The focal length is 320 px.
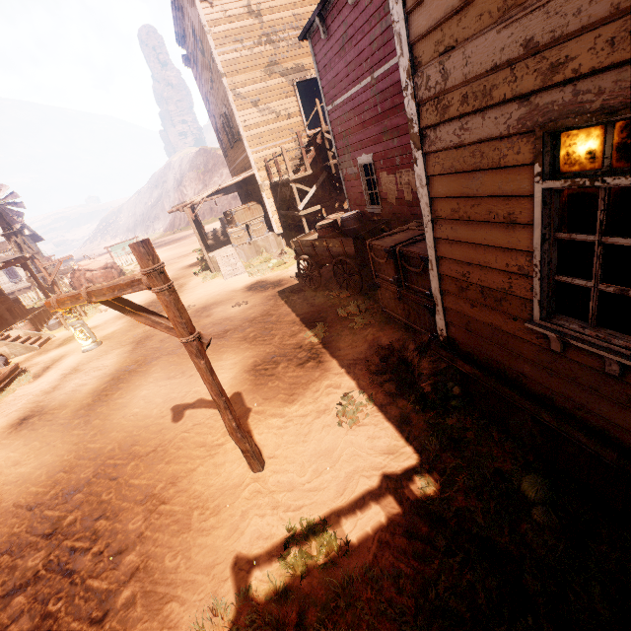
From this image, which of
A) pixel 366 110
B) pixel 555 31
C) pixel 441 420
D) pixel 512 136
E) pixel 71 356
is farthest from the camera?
pixel 71 356

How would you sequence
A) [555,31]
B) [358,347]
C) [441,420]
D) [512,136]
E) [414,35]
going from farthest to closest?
[358,347] → [441,420] → [414,35] → [512,136] → [555,31]

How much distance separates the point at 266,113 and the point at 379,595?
17.5 metres

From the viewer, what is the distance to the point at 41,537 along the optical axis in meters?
4.58

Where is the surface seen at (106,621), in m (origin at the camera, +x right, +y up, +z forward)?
(-2.21, -3.25, 3.35)

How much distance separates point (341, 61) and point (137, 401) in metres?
10.4

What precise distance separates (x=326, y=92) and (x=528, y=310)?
1040 cm

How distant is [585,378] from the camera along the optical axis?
8.09 feet

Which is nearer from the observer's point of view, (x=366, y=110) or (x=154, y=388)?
(x=154, y=388)

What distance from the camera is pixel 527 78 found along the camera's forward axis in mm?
1999

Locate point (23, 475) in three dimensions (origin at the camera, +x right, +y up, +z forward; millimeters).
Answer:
(-5588, -3063, 6031)

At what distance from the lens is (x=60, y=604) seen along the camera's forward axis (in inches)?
143

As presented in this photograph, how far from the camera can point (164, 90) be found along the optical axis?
78625mm

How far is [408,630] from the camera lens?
8.31 feet

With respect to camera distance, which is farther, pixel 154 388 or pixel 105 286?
pixel 154 388

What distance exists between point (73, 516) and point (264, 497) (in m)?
3.13

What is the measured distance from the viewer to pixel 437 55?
255cm

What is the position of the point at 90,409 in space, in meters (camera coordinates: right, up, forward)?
(-5.41, -2.26, 7.57)

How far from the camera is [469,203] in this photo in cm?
284

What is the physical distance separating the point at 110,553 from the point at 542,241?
5.86 meters

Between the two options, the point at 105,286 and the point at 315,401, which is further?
the point at 315,401

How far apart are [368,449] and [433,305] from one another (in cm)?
267

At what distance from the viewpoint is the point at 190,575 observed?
3.51 meters
